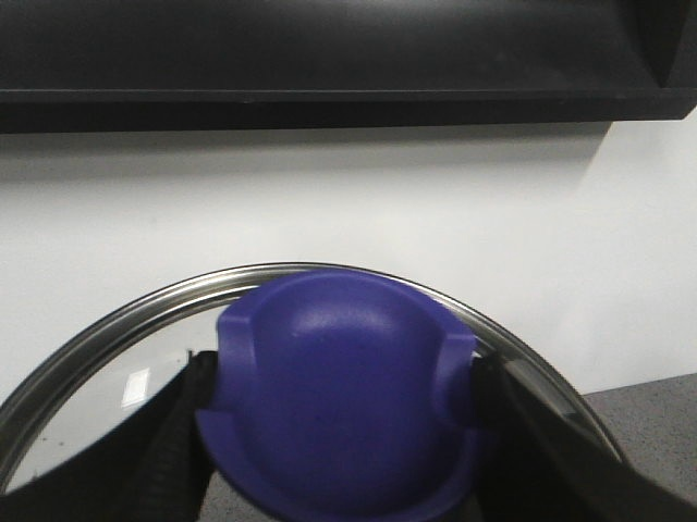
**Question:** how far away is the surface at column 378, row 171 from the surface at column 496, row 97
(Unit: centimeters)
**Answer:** 10.3

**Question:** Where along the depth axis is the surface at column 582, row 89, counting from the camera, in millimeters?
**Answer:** 361

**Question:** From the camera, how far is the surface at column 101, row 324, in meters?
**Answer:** 0.166

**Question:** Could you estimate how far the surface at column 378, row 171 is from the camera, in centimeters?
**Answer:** 40.6

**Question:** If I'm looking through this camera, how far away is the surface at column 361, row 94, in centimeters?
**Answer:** 31.7

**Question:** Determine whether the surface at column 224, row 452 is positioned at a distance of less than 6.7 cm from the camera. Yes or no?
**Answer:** no

